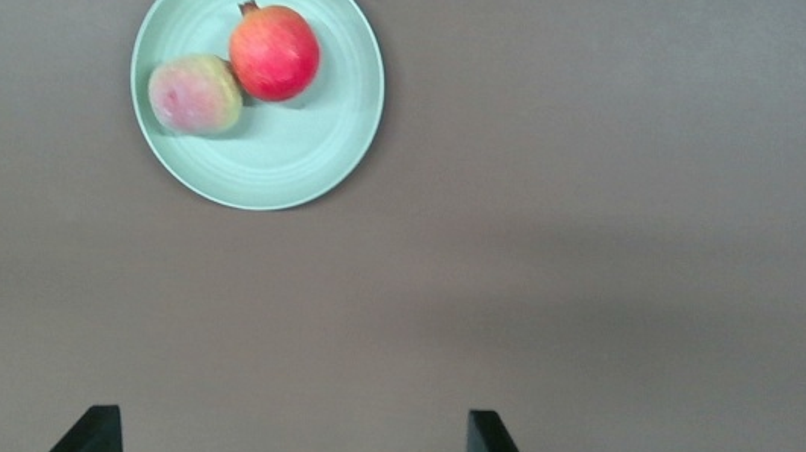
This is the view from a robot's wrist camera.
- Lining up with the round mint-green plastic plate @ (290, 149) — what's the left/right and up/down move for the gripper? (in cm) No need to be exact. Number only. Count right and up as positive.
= -3, 7
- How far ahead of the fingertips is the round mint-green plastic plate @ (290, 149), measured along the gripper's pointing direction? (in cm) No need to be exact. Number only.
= 40
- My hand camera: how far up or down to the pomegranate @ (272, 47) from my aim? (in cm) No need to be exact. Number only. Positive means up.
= 15
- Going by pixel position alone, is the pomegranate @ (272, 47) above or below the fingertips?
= above
